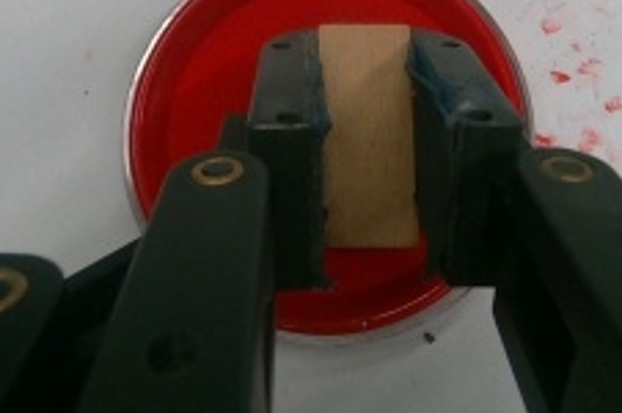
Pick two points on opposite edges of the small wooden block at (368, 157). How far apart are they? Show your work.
Real size ~ 3.8 cm
Opposite edges: (364, 27), (372, 247)
Size in the image = sqrt((372 - 364)**2 + (247 - 27)**2) = 220 px
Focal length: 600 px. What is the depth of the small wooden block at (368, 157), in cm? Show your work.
Distance = focal length * real size / size in the image = 600 * 3.8 / 220 = 10.4 cm
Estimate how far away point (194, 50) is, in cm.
12.3
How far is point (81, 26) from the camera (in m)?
0.136
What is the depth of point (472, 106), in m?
0.084
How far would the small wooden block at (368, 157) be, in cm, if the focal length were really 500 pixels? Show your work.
Distance = focal length * real size / size in the image = 500 * 3.8 / 220 = 8.6 cm
